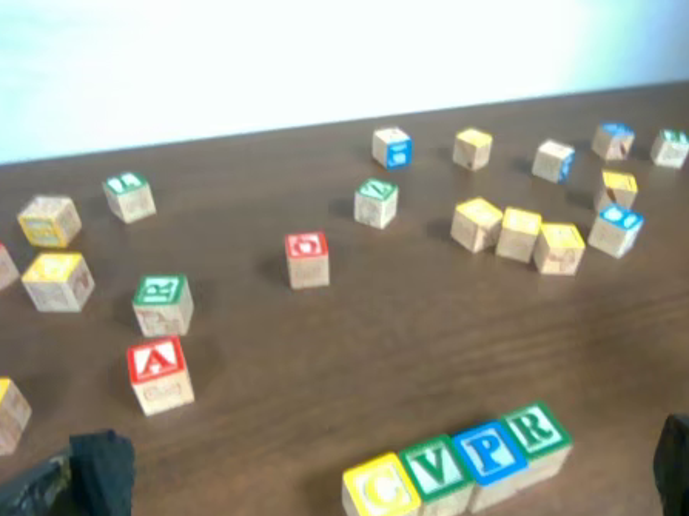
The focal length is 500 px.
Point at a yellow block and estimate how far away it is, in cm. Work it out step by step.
Position in the image: (375, 479)
Opposite edges: (354, 503), (405, 477)
Span in the image = √((405 − 354)² + (503 − 477)²) = 57 px
Actual span ≈ 2.8 cm
Distance from the camera = focal length × actual span ÷ span in the image = 500 × 2.8 ÷ 57 = 24.6 cm
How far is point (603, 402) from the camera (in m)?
0.325
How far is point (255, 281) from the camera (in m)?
0.399
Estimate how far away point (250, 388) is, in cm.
32.0
